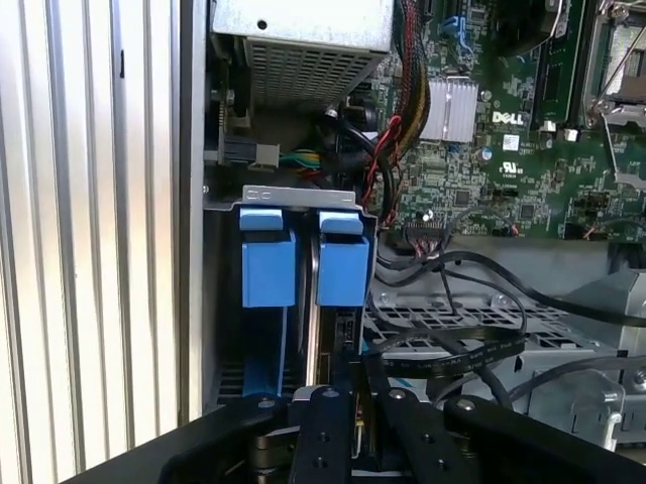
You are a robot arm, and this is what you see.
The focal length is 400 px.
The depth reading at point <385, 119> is 28.7 cm.
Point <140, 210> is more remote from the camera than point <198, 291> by 15.1 cm.
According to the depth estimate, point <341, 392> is 10.7 cm from the camera.
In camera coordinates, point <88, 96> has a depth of 27.6 cm.
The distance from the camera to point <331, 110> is 26.2 cm.
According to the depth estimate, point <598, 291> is 27.8 cm from the camera.
